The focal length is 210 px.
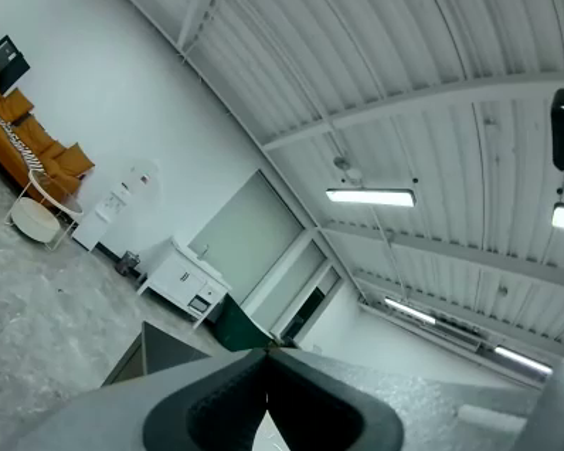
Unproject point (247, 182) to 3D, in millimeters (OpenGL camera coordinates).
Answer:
(-531, 675, -3269)

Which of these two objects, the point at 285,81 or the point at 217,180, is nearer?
the point at 285,81

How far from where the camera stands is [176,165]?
2.618 meters

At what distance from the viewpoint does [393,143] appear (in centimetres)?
197.2

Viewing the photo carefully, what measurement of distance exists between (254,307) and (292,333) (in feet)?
4.534

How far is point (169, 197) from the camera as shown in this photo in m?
2.601

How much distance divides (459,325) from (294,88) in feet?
16.347

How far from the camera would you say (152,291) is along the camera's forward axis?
2469mm

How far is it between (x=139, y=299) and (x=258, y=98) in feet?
9.419

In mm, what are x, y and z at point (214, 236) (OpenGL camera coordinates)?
(-992, -149, -3056)

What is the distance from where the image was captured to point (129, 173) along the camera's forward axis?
2119 mm

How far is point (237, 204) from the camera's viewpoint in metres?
3.215

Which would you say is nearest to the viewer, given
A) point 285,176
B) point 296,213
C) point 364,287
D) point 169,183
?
point 169,183

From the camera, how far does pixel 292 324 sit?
422.4 centimetres

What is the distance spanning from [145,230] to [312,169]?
2.459 metres

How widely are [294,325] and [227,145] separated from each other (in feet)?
12.105

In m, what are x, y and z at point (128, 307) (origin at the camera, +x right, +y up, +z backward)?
(-1.472, -0.763, -1.668)

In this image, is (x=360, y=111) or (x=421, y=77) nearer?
(x=421, y=77)

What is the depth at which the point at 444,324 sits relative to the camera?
11.494 feet

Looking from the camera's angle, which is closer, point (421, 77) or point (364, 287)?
point (421, 77)

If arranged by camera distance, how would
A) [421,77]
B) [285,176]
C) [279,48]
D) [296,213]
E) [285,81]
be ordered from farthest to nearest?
[296,213] > [285,176] > [285,81] > [279,48] > [421,77]

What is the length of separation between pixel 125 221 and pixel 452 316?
17.505ft

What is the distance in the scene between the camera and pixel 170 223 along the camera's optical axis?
8.649 ft
